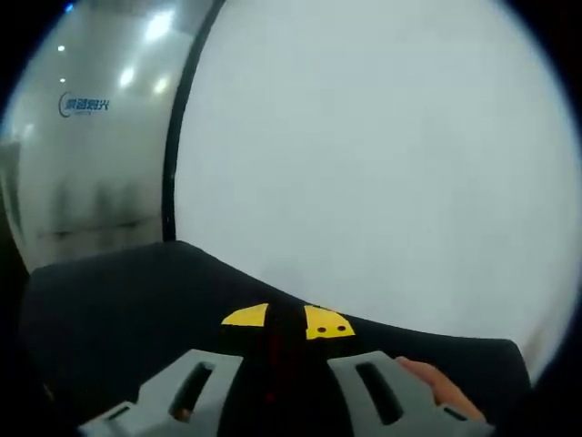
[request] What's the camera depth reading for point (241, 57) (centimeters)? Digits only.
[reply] 44.2
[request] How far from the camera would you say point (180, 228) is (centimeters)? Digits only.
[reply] 68.4
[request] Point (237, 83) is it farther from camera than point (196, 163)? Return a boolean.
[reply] false
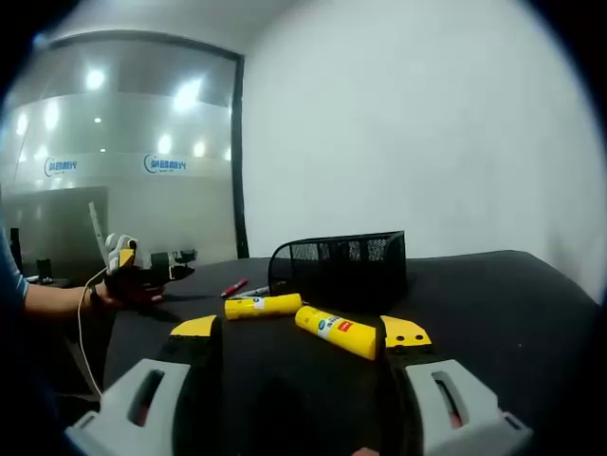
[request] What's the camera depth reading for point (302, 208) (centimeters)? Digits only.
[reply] 81.9
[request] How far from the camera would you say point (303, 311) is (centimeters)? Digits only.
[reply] 22.4
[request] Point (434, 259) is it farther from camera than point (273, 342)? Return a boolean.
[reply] true
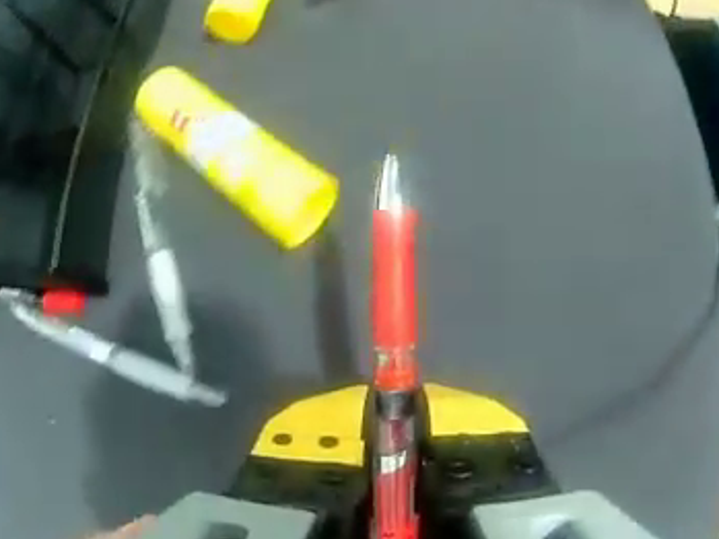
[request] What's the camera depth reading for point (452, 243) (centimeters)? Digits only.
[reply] 17.9
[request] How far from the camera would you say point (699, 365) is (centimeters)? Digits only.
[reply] 15.4
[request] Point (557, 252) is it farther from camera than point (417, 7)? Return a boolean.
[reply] false
